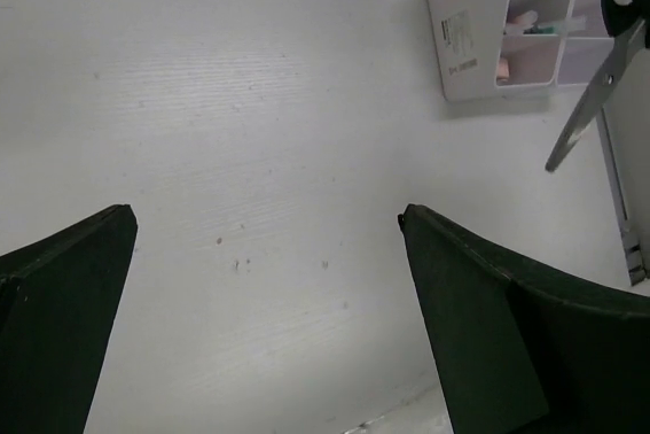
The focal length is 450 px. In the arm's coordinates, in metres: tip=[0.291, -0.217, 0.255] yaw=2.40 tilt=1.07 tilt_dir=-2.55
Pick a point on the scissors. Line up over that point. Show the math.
Scissors: pixel (625, 21)
Spot straight below the gripper: (162, 221)
Error right in the picture ≈ 0.233 m
Error up in the picture ≈ 0.114 m
Picture right, in the arm's axes = (cos(yaw), sin(yaw)) = (cos(2.40), sin(2.40)) = (-0.737, 0.675)
Picture up, in the arm's axes = (-sin(yaw), cos(yaw)) = (-0.675, -0.737)
Move = error right · picture right + error up · picture up = 0.233 · (-0.737, 0.675) + 0.114 · (-0.675, -0.737) = (-0.249, 0.073) m
Target = tip + move = (0.291, -0.217) + (-0.249, 0.073) = (0.042, -0.144) m
Distance to move = √((-0.249)² + 0.073²) = 0.259 m
Already lined up (within 0.02 m)? 0.259 ≥ 0.02, so no
